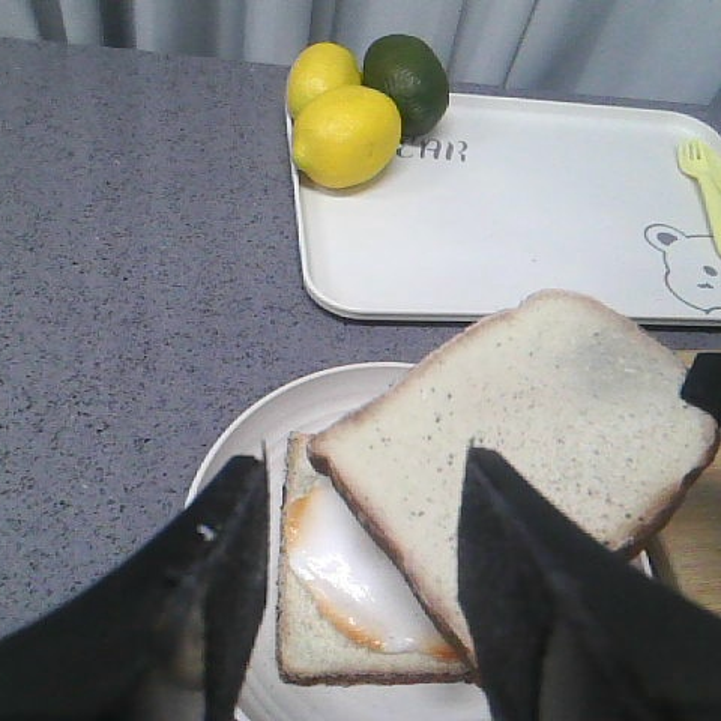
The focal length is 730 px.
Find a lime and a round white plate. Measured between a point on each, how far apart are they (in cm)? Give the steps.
Lime: pixel (401, 66), depth ≈ 53.4 cm
Round white plate: pixel (308, 404), depth ≈ 35.9 cm
Offset across the image ≈ 23.2 cm
Depth offset = 53.4 - 35.9 = 17.5 cm
Distance = √(offset across the image² + depth offset²) = √(23.2² + 17.5²) = 29.1 cm
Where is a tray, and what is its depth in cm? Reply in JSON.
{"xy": [526, 196], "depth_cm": 54.5}
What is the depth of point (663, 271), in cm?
50.5
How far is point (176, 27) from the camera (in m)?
0.633
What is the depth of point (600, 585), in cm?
7.5
